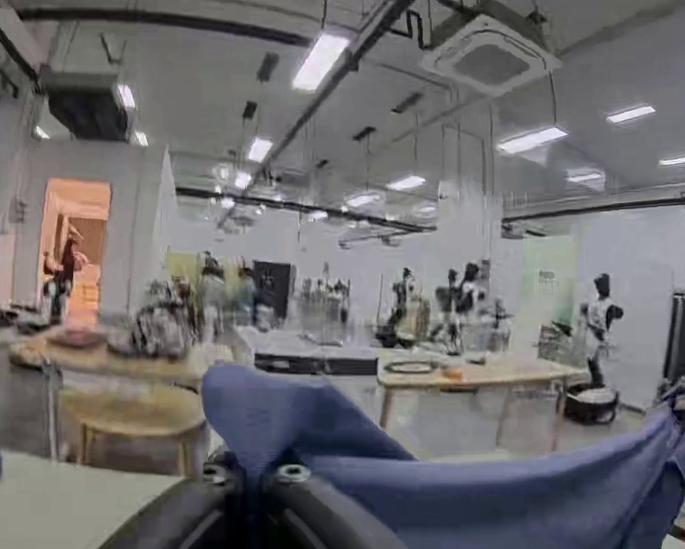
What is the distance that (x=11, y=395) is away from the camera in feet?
6.70

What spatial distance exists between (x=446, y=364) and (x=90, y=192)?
590.0 centimetres

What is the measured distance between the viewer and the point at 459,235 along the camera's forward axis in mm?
7008

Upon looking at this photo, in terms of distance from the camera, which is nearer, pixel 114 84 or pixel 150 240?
pixel 114 84

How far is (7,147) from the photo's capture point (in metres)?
4.01

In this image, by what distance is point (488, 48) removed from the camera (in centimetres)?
296.7

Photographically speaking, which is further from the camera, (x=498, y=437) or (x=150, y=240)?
(x=150, y=240)

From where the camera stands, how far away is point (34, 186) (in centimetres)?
473.9

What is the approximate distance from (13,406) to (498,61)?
16.171 feet

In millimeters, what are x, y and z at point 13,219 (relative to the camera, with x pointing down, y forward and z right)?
(-902, 4348, -4971)

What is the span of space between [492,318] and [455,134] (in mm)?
4023

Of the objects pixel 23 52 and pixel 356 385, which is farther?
pixel 23 52

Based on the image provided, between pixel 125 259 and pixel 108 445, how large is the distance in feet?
14.35

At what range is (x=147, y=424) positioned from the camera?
57.36 inches

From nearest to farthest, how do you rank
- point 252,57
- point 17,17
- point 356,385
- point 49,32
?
1. point 356,385
2. point 17,17
3. point 49,32
4. point 252,57

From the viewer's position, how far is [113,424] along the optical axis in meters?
1.37

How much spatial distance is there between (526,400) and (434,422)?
5.746 ft

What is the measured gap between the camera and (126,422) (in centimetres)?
142.2

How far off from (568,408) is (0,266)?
303.33 inches

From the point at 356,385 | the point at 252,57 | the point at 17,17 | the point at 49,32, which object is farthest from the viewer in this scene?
the point at 252,57

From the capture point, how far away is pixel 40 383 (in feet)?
8.06

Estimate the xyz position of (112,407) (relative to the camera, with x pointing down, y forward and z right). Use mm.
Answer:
(648, 1526, -1065)

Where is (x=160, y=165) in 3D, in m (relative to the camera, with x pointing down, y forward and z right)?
(-1.864, 5.735, -2.961)
